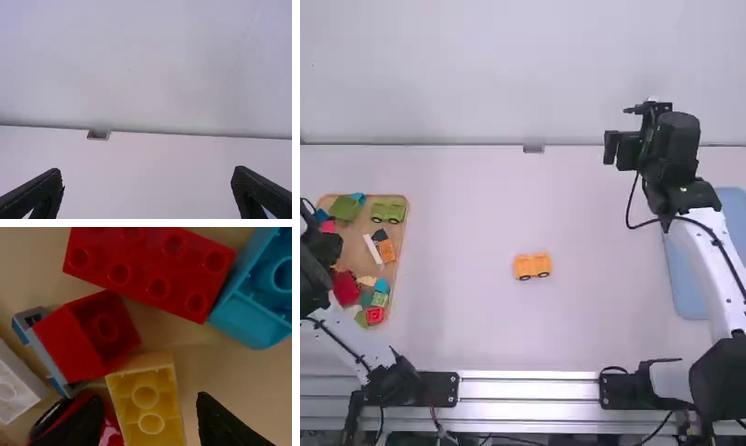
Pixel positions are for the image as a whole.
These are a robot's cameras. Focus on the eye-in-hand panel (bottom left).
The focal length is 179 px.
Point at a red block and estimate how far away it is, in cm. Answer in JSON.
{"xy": [150, 265], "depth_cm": 7.3}
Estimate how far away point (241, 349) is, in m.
0.104
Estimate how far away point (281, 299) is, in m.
0.076
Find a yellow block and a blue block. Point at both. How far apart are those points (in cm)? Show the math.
Yellow block: at (147, 402), depth ≈ 8.7 cm
Blue block: at (260, 304), depth ≈ 7.9 cm
Offset across the image ≈ 6.9 cm
Depth offset = 8.7 - 7.9 = 0.8 cm
Distance = sqrt(offset across the image^2 + depth offset^2) = sqrt(6.9^2 + 0.8^2) = 6.9 cm
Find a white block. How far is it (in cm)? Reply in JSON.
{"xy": [16, 384], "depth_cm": 10.2}
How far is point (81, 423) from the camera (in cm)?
6.5
